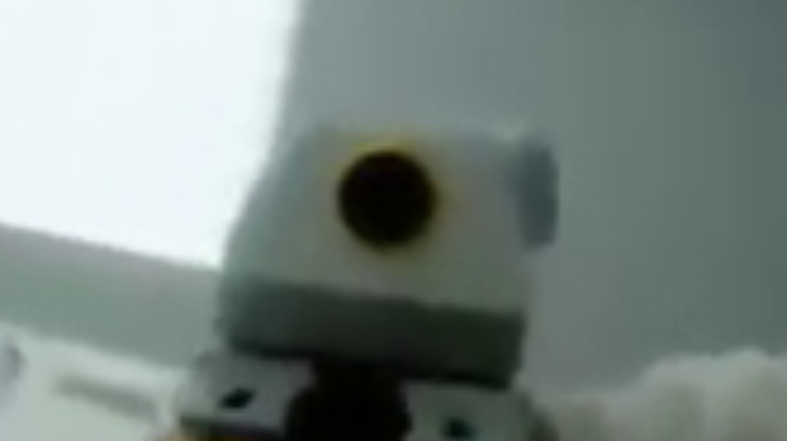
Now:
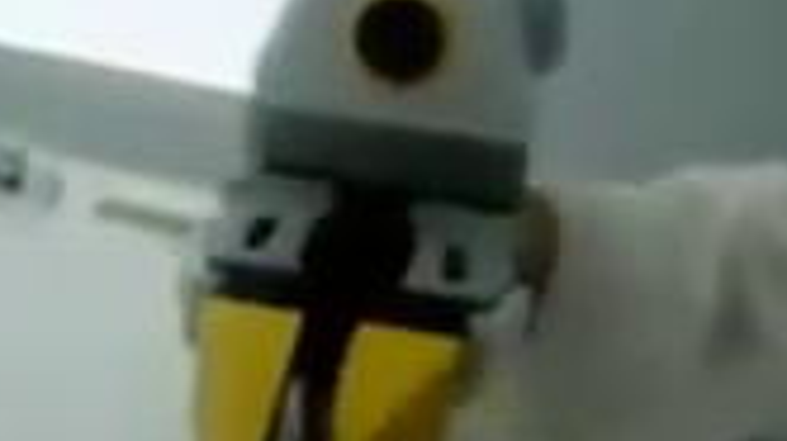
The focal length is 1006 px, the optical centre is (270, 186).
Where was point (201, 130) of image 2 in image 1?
[169, 310]
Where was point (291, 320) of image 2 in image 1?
moved
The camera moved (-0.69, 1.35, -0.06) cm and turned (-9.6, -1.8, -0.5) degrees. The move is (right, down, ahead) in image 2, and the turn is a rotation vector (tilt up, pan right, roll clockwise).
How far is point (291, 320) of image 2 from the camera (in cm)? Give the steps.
In image 1: it moved, so can't triangulate
Depth ≈ 19.8 cm
